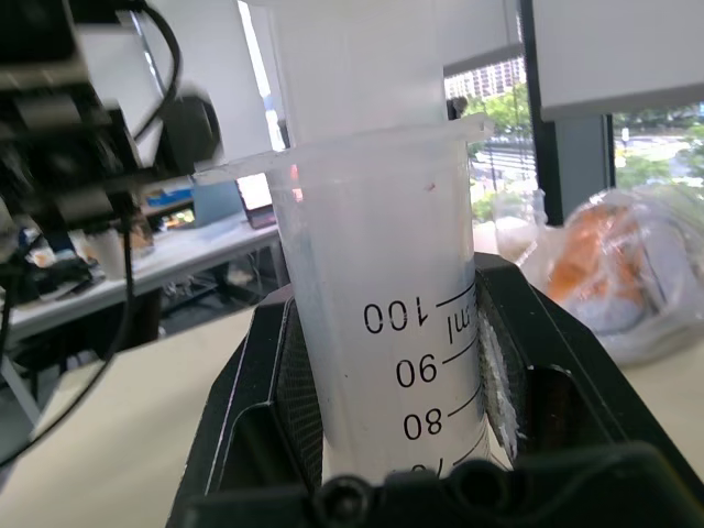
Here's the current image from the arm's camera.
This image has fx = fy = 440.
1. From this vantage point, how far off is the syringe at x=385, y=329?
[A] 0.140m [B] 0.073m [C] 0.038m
[B] 0.073m
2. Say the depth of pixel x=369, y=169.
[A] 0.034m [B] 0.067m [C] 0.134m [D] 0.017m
[B] 0.067m
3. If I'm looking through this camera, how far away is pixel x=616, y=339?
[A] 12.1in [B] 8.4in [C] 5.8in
[A] 12.1in
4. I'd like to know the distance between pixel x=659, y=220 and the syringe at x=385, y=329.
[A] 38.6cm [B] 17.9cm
[A] 38.6cm
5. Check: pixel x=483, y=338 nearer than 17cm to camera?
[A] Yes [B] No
[A] Yes
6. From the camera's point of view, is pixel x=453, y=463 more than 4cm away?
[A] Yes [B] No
[A] Yes
